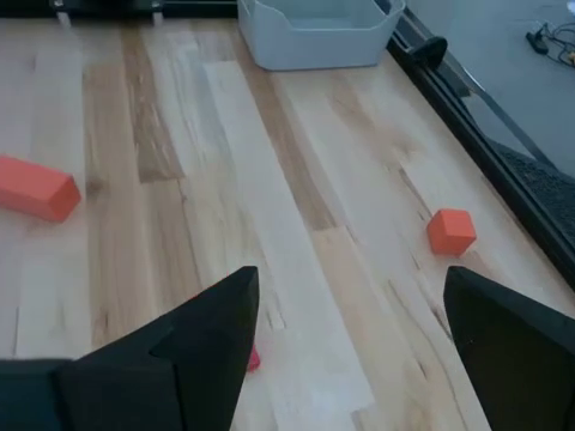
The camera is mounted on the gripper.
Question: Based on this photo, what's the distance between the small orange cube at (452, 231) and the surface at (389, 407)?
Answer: 155 millimeters

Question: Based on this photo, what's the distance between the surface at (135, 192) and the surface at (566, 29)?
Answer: 3626 millimeters

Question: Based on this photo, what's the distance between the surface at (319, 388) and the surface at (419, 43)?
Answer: 480 millimeters

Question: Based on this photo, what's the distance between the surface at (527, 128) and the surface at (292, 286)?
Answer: 2148 millimeters

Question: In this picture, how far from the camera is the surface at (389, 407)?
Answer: 266 millimeters

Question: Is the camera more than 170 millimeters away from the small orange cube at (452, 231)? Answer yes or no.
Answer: yes

